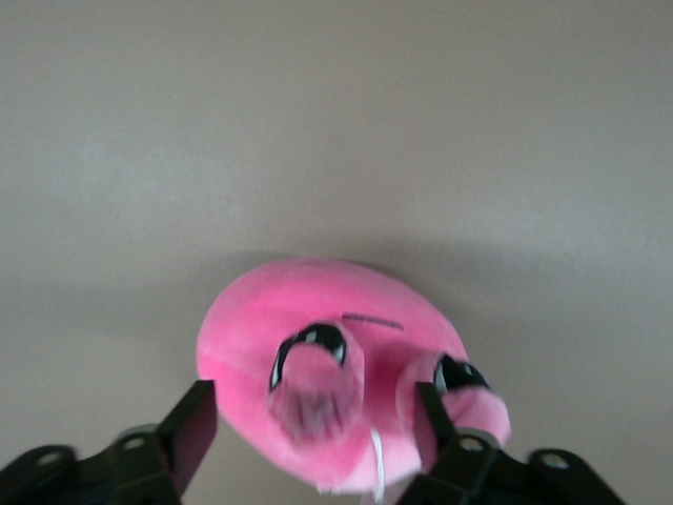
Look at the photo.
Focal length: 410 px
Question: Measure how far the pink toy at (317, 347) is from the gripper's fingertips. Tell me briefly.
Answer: My estimate: 2.7 centimetres.

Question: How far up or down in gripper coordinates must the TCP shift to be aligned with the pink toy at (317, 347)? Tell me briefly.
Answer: The gripper should go 2.1 centimetres up.

